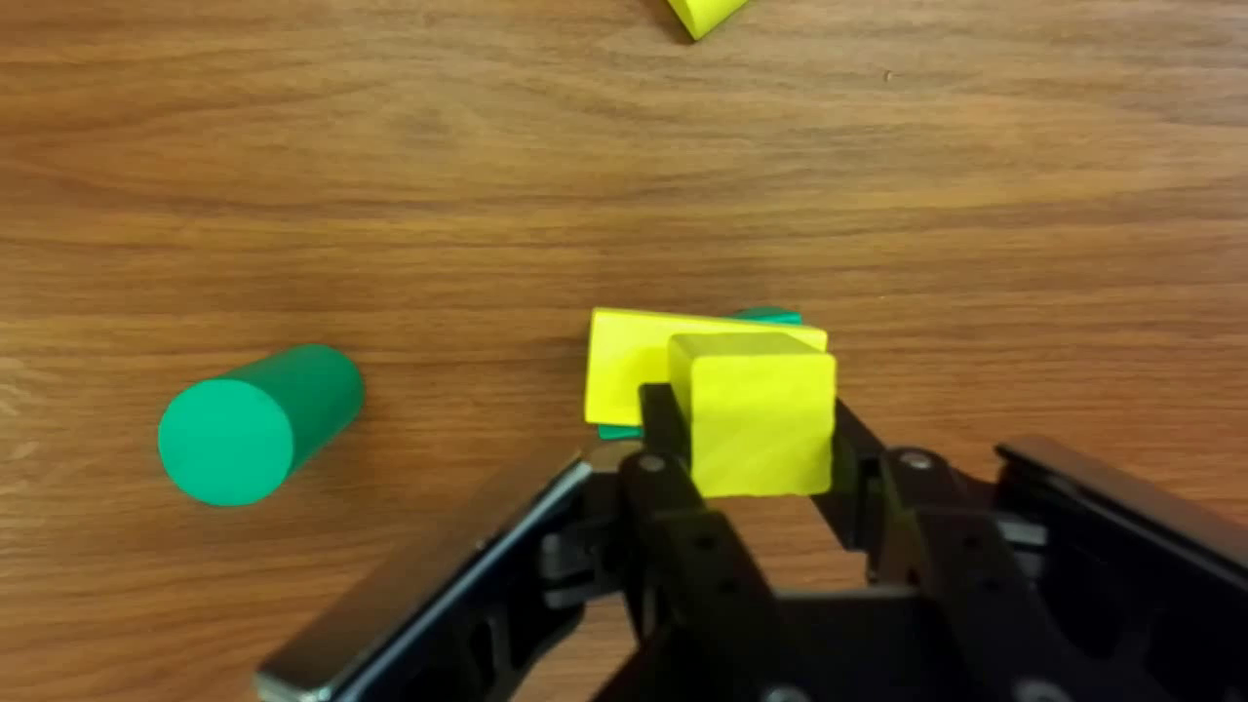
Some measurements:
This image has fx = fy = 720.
Operator: Measured side to side, is the green cylinder near x=249, y=422 larger than 0.06 metres?
Options: No | Yes
Robot: No
Operator: Distance of the green cylinder near x=249, y=422 from the lens?
Options: 0.166 metres | 0.338 metres | 0.082 metres
Robot: 0.166 metres
Operator: Let me know the depth of the yellow rectangular block near x=752, y=378.
Options: 0.213 metres | 0.147 metres
Robot: 0.147 metres
